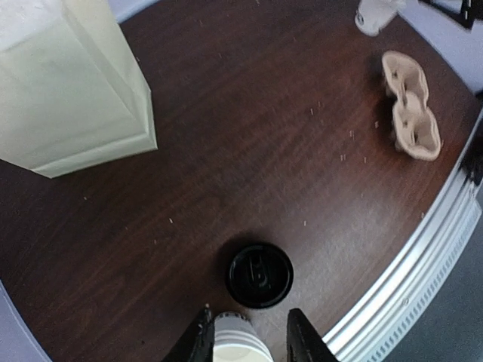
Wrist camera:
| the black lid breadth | 3 inches |
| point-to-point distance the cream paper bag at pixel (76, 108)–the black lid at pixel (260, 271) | 12 inches |
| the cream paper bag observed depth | 8 inches |
